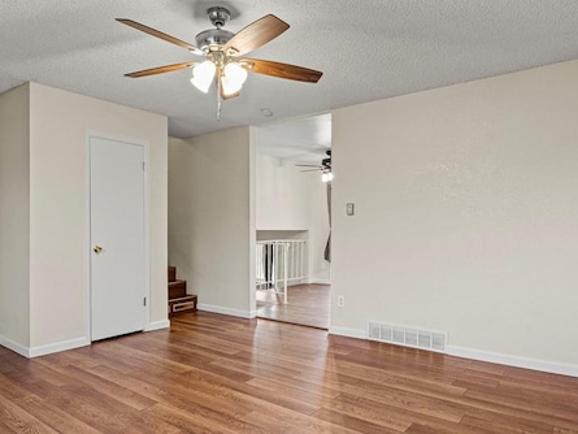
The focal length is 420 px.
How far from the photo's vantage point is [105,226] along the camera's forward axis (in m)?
4.40

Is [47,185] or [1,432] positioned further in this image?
[47,185]

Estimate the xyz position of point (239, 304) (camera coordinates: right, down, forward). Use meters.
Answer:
(-0.67, 1.18, 5.62)

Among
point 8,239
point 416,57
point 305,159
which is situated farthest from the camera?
point 305,159

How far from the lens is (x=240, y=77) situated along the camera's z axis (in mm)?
2637

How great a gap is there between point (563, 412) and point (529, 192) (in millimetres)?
1726

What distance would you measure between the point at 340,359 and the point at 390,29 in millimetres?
2729

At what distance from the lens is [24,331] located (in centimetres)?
381

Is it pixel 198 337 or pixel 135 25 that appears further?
pixel 198 337

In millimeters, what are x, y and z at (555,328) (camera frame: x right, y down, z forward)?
(2154, 903, 3491)

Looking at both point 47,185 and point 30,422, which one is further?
point 47,185

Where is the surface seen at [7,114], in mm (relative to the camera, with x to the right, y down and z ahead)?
(-2802, -1011, 4079)

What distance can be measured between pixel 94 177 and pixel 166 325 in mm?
1933

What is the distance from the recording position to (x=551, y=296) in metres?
3.51

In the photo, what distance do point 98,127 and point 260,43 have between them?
265cm

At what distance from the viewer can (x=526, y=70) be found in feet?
12.0

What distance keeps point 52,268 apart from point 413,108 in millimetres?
3850

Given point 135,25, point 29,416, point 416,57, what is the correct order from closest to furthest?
point 135,25, point 29,416, point 416,57

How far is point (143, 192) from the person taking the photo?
478 cm

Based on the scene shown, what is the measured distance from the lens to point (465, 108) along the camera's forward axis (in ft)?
13.0

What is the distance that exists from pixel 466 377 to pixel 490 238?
1.23 m

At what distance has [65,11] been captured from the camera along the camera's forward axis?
2.54 meters

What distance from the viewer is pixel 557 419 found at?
2.67 meters
